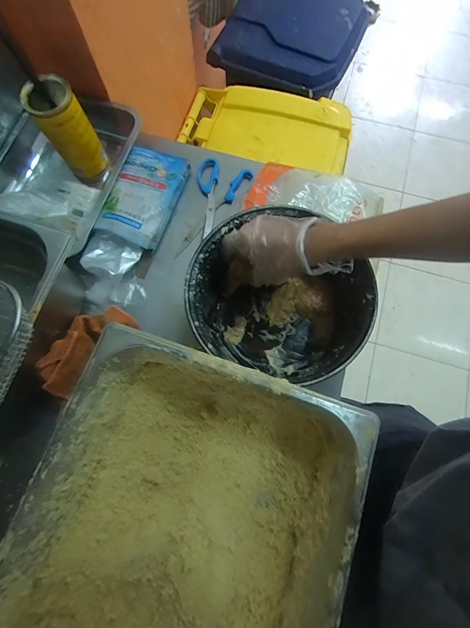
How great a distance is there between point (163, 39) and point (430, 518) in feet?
3.108

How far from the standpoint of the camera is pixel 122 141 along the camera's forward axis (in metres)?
0.586

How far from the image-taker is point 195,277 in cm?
40.5

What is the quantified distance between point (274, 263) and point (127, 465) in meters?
0.326

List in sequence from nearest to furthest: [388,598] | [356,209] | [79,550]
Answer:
[388,598]
[79,550]
[356,209]

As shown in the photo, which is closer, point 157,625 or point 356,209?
point 157,625

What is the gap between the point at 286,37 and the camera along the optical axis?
0.894 metres

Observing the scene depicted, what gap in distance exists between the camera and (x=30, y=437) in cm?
46.2

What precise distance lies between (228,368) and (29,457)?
347 mm

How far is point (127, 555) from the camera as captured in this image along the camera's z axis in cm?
38.9

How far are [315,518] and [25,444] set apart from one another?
415mm

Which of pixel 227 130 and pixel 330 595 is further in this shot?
pixel 227 130

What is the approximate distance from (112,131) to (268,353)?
1.626 ft

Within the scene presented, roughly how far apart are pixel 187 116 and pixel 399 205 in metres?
1.122

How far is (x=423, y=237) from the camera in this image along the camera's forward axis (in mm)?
316

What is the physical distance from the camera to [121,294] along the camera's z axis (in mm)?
517

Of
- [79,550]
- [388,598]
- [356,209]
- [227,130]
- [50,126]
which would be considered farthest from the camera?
[227,130]

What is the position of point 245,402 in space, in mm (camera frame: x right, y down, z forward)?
(15, 127, 450)

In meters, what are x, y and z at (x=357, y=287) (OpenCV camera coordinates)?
(0.170, -0.036, 0.433)

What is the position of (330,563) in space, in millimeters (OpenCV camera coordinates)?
(94, 246, 309)

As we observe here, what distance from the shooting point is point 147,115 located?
2.339 feet

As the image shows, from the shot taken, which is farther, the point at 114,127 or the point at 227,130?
the point at 227,130

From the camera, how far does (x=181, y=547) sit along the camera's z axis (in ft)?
1.284
